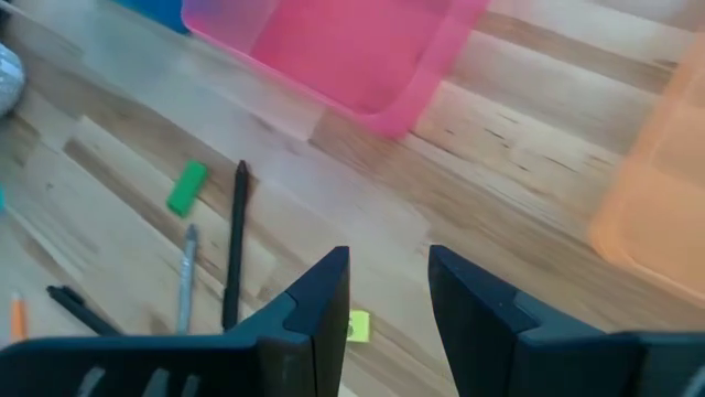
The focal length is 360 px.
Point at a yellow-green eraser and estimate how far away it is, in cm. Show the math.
Position in the image: (358, 324)
Endpoints: (358, 310), (358, 342)
Span in the image = 342 − 310 = 32 px
True span ≈ 2.1 cm
Distance from the camera = focal length × true span / span in the image = 360 × 2.1 / 32 = 23.6 cm
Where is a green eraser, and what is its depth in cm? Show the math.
Position in the image: (187, 188)
Endpoints: (175, 212), (199, 164)
Span in the image = √((199 − 175)² + (212 − 164)²) = 54 px
True span ≈ 4.7 cm
Distance from the camera = focal length × true span / span in the image = 360 × 4.7 / 54 = 31.3 cm
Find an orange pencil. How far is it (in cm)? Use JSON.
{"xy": [18, 320], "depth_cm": 34.5}
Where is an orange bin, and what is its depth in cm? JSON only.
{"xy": [647, 233], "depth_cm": 21.1}
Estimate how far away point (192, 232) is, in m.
0.302
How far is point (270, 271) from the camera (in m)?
0.277
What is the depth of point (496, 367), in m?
0.067
